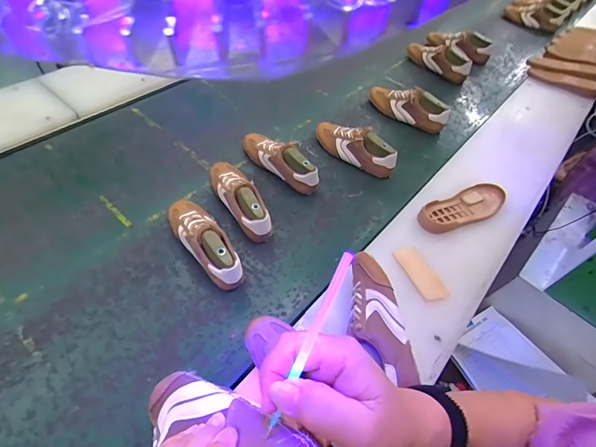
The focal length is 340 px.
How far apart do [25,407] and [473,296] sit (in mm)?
846

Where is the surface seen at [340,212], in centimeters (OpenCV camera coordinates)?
(11.1, -3.0, 89.8)

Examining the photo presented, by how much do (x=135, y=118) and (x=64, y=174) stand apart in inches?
10.47

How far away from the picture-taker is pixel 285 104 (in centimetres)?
115.7

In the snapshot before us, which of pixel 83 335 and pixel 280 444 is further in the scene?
pixel 83 335

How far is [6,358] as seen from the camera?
0.599m

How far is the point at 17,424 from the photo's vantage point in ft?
1.786

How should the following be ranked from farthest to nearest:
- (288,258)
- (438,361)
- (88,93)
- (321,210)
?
(88,93) > (321,210) > (288,258) > (438,361)

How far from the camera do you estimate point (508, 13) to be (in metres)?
2.195

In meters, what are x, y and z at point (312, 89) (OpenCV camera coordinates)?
(0.050, -0.484, 1.232)

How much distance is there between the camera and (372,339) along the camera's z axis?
1.821 ft

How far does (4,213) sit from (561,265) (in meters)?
1.371

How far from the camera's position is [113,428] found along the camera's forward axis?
1.769 ft

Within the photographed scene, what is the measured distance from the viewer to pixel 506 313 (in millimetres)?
951

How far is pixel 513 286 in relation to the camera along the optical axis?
0.901 meters

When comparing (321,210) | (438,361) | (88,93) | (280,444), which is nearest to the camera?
(280,444)

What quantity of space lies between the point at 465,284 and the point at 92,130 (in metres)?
1.055

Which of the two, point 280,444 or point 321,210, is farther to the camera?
point 321,210

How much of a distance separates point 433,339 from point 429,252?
20.9cm

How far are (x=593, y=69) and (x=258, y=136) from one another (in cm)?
128.5

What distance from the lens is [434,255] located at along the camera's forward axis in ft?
2.538

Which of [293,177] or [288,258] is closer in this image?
[288,258]

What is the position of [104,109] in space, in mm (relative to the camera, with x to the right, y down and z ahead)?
(-574, -338, 1014)
